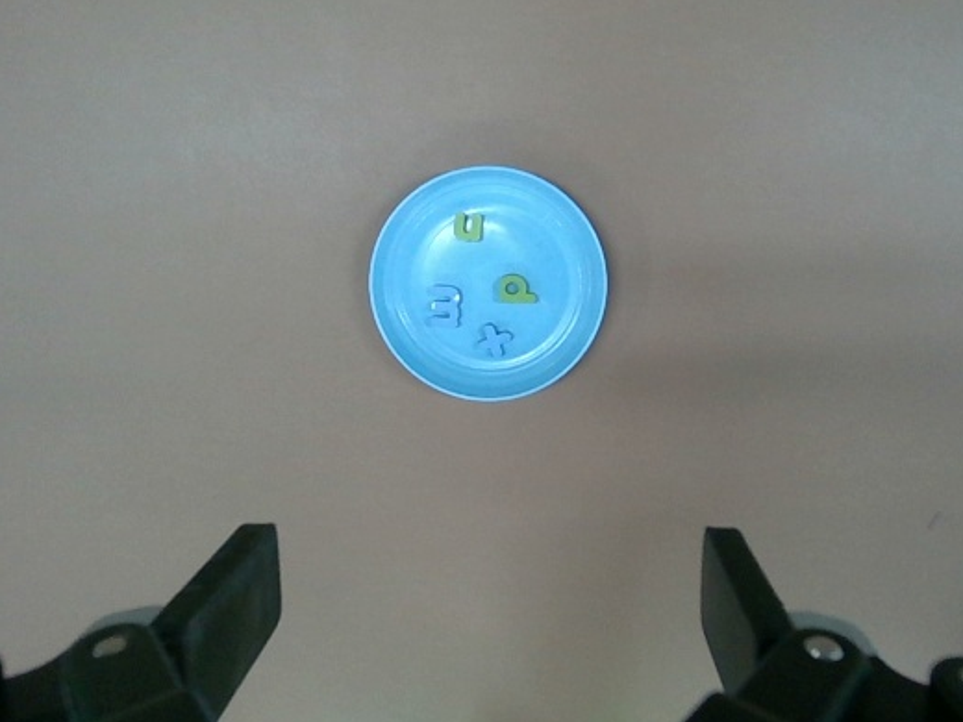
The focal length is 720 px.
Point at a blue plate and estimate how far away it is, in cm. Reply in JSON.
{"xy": [486, 269], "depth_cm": 62.3}
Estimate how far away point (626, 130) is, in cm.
61.4
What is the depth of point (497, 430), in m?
0.649
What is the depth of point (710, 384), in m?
0.647
